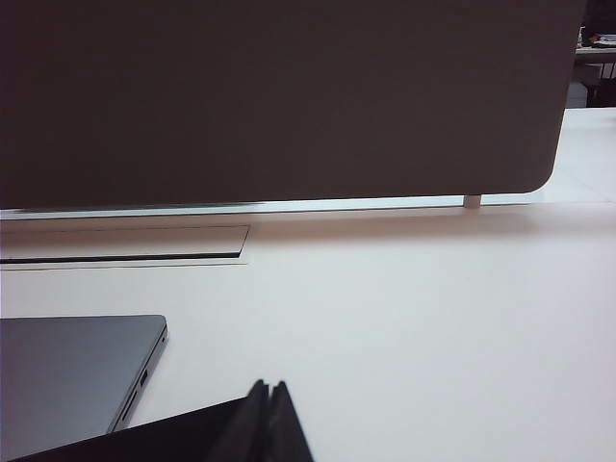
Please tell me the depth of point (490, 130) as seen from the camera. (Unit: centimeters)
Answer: 57.6 cm
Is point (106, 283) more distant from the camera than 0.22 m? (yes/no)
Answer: yes
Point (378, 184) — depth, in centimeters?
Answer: 61.5 cm
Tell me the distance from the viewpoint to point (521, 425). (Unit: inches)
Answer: 11.4 in
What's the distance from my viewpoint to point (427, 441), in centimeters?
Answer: 28.2 cm
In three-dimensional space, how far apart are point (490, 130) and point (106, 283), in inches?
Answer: 19.9 in
